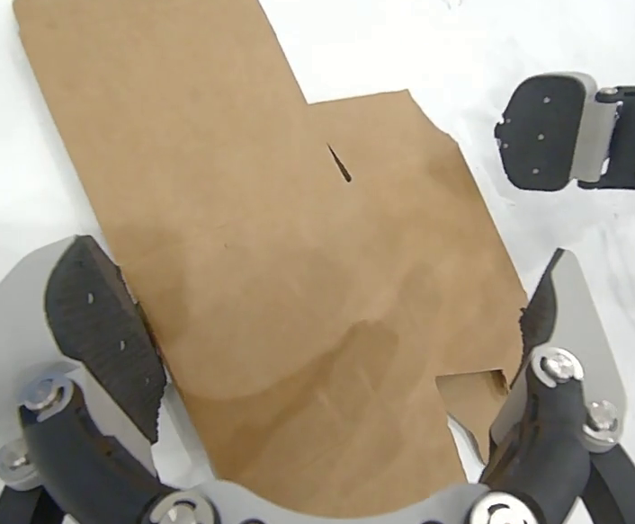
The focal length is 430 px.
The z-distance from the camera to pixel (x=100, y=40) is 6 inches.
The distance from the camera to pixel (x=621, y=72) is 14 inches.
From the viewpoint of this photo, pixel (x=353, y=115) is 7 inches away.
From the lens, pixel (x=604, y=92) is about 7 inches away.
The distance between the lens and pixel (x=568, y=111) is 7 inches.
Looking through the camera, pixel (x=558, y=149) is about 8 inches away.
From the lens, pixel (x=470, y=205) is about 8 inches away.
